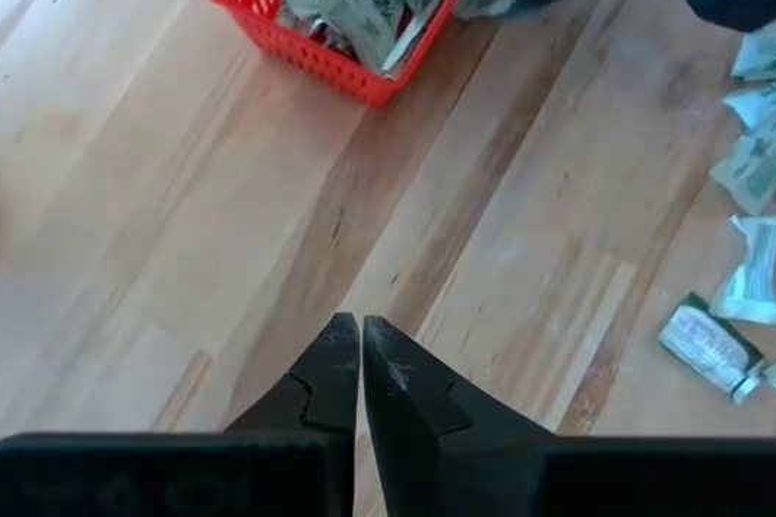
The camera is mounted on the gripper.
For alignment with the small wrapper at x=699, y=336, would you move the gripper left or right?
Right

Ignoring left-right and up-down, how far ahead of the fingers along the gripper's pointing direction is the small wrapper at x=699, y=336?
122mm

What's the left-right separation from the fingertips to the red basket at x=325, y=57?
8mm left

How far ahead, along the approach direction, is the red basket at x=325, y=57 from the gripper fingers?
164mm

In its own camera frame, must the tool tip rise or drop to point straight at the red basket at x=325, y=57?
Up

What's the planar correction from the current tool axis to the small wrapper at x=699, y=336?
189mm right / 68mm down

